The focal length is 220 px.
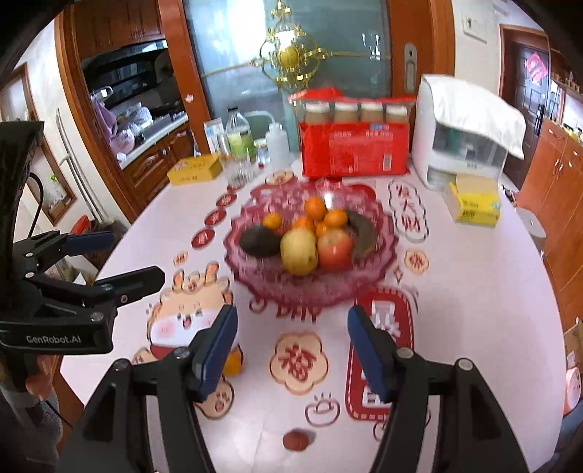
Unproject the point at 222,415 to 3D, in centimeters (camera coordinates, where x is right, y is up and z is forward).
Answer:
(-9.7, -22.9, 23.4)

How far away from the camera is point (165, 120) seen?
135.3 centimetres

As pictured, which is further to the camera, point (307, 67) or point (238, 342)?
point (307, 67)

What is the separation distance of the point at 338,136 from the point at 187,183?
491mm

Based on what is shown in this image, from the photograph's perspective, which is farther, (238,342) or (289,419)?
(238,342)

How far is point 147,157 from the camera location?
1.23 metres

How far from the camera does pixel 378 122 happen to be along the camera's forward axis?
17.24 inches

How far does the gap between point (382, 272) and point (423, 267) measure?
133 mm

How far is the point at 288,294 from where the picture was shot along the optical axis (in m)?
0.31

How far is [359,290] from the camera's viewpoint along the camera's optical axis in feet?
0.89

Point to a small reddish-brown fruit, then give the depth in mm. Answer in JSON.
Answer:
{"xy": [296, 440], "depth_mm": 190}

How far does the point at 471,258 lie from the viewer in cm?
34.1

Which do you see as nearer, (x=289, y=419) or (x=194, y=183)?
(x=289, y=419)

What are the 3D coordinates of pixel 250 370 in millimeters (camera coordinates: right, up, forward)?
(-59, -170, 278)

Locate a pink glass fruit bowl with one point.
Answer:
(262,280)

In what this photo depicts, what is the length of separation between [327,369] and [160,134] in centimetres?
178.9

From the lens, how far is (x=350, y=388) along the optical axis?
24.7cm

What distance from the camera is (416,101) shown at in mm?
412

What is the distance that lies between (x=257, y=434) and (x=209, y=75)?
0.91 meters
